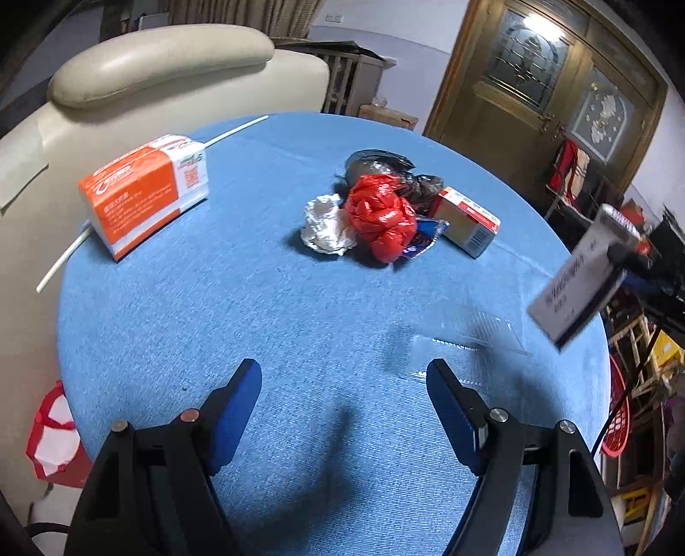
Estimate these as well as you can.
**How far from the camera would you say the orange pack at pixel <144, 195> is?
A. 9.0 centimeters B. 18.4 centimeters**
B. 18.4 centimeters

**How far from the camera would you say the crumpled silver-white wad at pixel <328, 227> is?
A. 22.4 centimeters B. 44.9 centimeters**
A. 22.4 centimeters

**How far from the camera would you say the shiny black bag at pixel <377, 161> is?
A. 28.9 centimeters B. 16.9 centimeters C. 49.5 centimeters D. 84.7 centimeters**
A. 28.9 centimeters

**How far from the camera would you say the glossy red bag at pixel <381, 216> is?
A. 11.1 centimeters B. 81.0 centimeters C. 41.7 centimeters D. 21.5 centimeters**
D. 21.5 centimeters

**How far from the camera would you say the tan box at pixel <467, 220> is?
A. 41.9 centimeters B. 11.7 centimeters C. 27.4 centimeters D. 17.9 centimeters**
C. 27.4 centimeters

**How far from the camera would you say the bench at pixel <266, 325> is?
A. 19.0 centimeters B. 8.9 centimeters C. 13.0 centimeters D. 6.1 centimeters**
A. 19.0 centimeters

